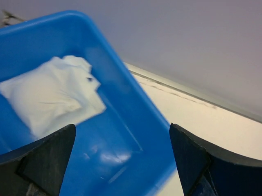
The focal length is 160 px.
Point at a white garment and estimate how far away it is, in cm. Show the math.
Position in the image: (53, 96)
Edge pixels: (17, 113), (94, 77)
Span in pixels = √((94 − 17)² + (113 − 77)²) = 85 px
Physical span ≈ 18.5 cm
Depth = focal length × physical span / span in pixels = 160 × 18.5 / 85 = 34.8 cm
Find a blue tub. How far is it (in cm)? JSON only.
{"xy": [137, 104], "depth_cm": 34.8}
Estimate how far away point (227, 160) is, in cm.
6.6
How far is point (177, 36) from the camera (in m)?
0.362
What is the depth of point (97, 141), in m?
0.385
